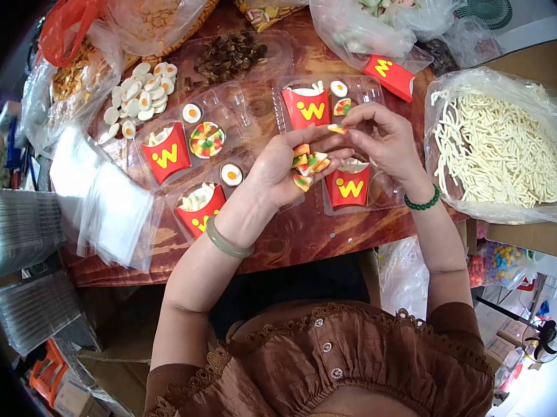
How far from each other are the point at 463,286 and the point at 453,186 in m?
0.264

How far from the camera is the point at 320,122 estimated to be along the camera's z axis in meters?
0.318

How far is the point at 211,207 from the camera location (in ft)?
0.988

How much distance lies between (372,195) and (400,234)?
11.0 cm

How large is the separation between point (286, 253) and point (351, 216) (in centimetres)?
13.0

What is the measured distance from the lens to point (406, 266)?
647 mm

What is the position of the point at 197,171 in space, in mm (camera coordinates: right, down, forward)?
(-130, -58, 318)

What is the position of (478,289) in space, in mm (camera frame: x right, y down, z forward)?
(1853, 773, 1229)

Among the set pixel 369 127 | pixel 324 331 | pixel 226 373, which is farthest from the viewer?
pixel 369 127

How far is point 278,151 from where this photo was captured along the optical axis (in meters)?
0.232

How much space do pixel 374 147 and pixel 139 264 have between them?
16.88 inches

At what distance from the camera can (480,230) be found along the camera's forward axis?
89.5cm

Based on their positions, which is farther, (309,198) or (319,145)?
(309,198)

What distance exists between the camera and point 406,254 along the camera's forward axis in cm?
65.7

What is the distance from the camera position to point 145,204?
12.44 inches

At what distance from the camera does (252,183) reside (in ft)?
0.786

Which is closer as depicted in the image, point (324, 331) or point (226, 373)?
point (226, 373)

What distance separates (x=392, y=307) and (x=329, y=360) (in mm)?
580

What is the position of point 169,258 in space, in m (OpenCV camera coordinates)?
(-0.193, 0.085, 0.333)

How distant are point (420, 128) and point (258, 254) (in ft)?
1.363

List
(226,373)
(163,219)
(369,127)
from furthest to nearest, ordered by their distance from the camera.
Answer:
(163,219)
(369,127)
(226,373)

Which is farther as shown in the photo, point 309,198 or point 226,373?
point 309,198

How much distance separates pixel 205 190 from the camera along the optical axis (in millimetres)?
320
